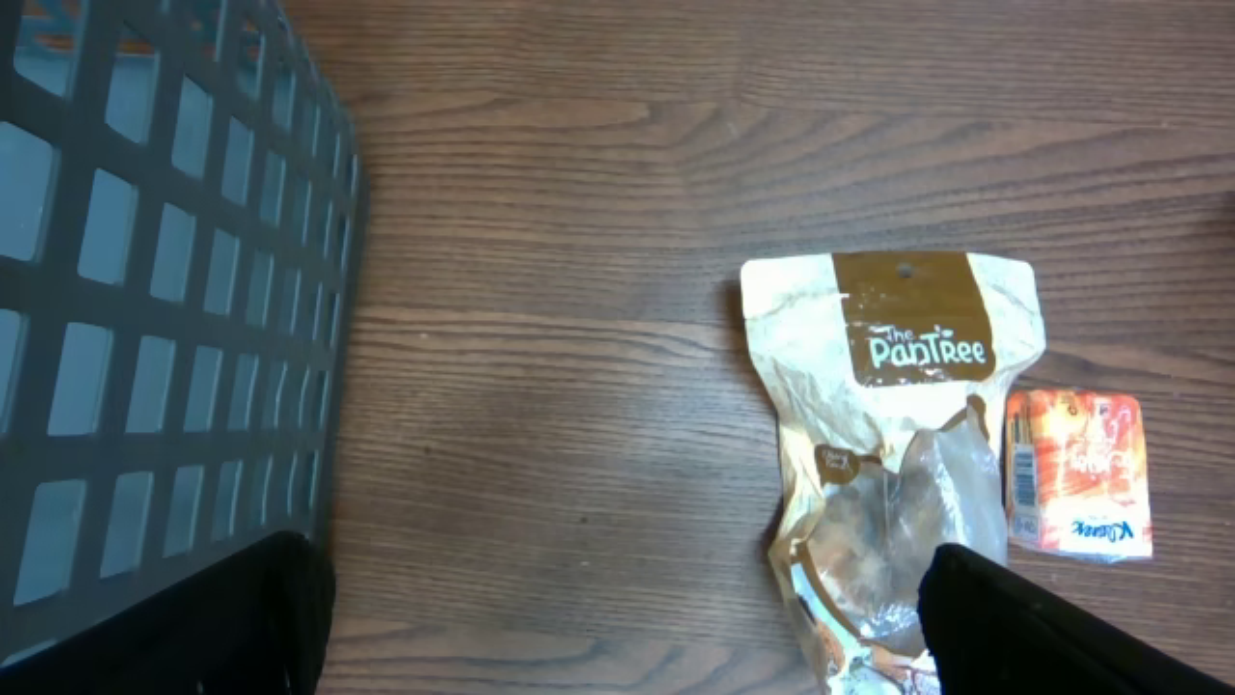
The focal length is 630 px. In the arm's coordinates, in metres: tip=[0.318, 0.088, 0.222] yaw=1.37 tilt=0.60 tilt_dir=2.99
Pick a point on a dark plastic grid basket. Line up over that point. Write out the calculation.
Dark plastic grid basket: pixel (186, 186)
Spot straight below the gripper: (631, 479)
Error right in the picture: about -0.125 m
Error up in the picture: about 0.090 m
Picture right, in the arm's axes = (cos(yaw), sin(yaw)) = (cos(1.37), sin(1.37)) = (0.199, 0.980)
Picture up, in the arm's axes = (-sin(yaw), cos(yaw)) = (-0.980, 0.199)
Move = error right * picture right + error up * picture up = -0.125 * (0.199, 0.980) + 0.090 * (-0.980, 0.199) = (-0.113, -0.105) m
New position = tip + move = (0.318, 0.088) + (-0.113, -0.105) = (0.205, -0.017) m
Length of the move = sqrt((-0.113)^2 + (-0.105)^2) = 0.154 m
Already lined up (within 0.02 m)? 0.154 >= 0.02, so no
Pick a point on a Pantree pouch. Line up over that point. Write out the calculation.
Pantree pouch: pixel (894, 336)
Spot straight below the gripper: (631, 479)
Error right in the picture: about 0.118 m
Error up in the picture: about 0.068 m
Picture right, in the arm's axes = (cos(yaw), sin(yaw)) = (cos(1.37), sin(1.37)) = (0.199, 0.980)
Picture up, in the arm's axes = (-sin(yaw), cos(yaw)) = (-0.980, 0.199)
Move = error right * picture right + error up * picture up = 0.118 * (0.199, 0.980) + 0.068 * (-0.980, 0.199) = (-0.043, 0.129) m
New position = tip + move = (0.318, 0.088) + (-0.043, 0.129) = (0.275, 0.217) m
Length of the move = sqrt((-0.043)^2 + 0.129^2) = 0.136 m
Already lined up (within 0.02 m)? 0.136 >= 0.02, so no
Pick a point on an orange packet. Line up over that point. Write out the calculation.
Orange packet: pixel (1077, 475)
Spot straight below the gripper: (631, 479)
Error right in the picture: about 0.208 m
Error up in the picture: about 0.007 m
Picture right, in the arm's axes = (cos(yaw), sin(yaw)) = (cos(1.37), sin(1.37)) = (0.199, 0.980)
Picture up, in the arm's axes = (-sin(yaw), cos(yaw)) = (-0.980, 0.199)
Move = error right * picture right + error up * picture up = 0.208 * (0.199, 0.980) + 0.007 * (-0.980, 0.199) = (0.035, 0.205) m
New position = tip + move = (0.318, 0.088) + (0.035, 0.205) = (0.353, 0.293) m
Length of the move = sqrt(0.035^2 + 0.205^2) = 0.208 m
Already lined up (within 0.02 m)? 0.208 >= 0.02, so no
